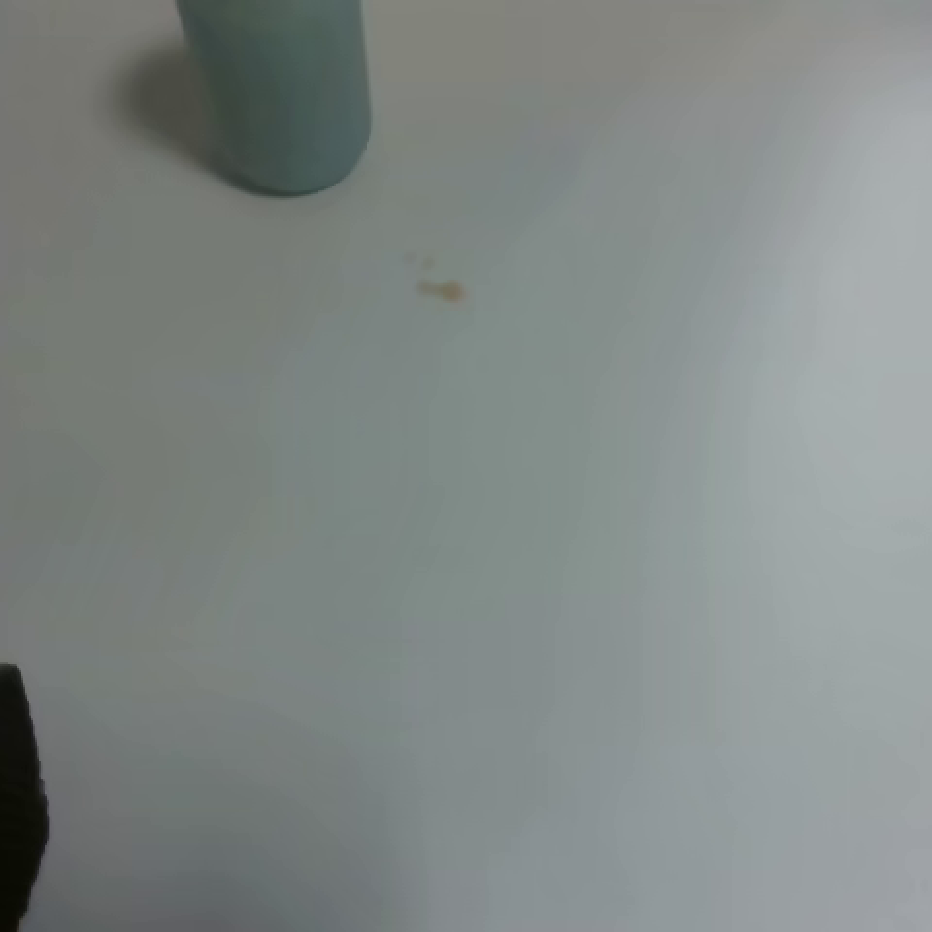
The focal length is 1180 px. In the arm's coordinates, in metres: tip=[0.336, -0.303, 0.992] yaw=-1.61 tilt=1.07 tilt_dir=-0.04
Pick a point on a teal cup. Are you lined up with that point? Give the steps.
Teal cup: pixel (278, 88)
Spot straight below the gripper: below the image
Offset right in the image ≈ -0.077 m
Offset up in the image ≈ 0.330 m
Image right, in the arm's axes = (cos(yaw), sin(yaw)) = (cos(-1.61), sin(-1.61)) = (-0.039, -0.999)
Image up, in the arm's axes = (-sin(yaw), cos(yaw)) = (0.999, -0.039)
Move = offset right × image right + offset up × image up = -0.077 × (-0.039, -0.999) + 0.330 × (0.999, -0.039) = (0.333, 0.064) m
Target = tip + move = (0.336, -0.303) + (0.333, 0.064) = (0.669, -0.239) m
Distance to move = √(0.333² + 0.064²) = 0.339 m
Lined up (within 0.02 m)? 0.339 ≥ 0.02, so no
